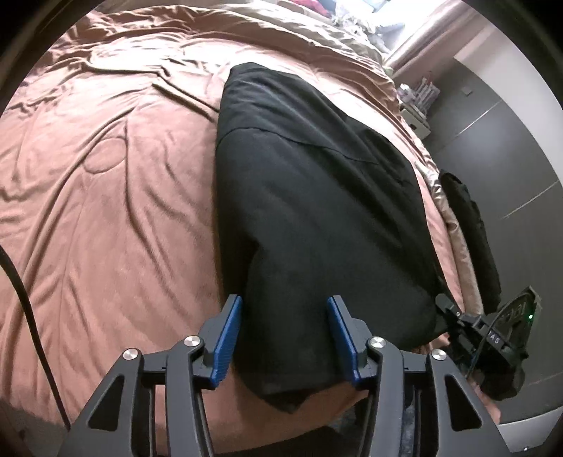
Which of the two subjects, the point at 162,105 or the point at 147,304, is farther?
the point at 162,105

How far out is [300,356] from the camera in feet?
0.348

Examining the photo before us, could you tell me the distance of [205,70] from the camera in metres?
0.278

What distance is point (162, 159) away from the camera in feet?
0.580

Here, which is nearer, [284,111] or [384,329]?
[384,329]

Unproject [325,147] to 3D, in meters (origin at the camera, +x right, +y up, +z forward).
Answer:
(0.042, 0.093, 0.191)

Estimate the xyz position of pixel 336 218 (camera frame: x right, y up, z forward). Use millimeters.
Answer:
(43, 20, 166)

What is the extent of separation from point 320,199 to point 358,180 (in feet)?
0.188

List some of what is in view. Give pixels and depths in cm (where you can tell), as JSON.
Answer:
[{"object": "rumpled brown blanket", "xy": [106, 193], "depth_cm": 13.9}, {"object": "black cable", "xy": [22, 294]}, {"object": "black garment", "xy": [317, 211], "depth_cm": 15.9}]

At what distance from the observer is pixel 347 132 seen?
22.9 centimetres

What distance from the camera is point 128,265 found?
13.1 cm

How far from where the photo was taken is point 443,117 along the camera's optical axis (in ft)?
3.672

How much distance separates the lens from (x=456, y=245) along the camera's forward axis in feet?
1.264

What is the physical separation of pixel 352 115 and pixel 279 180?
16.11 inches

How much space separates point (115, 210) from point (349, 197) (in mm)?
205

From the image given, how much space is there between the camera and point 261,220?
5.23 inches

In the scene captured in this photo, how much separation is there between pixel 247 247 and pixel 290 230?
0.098 feet
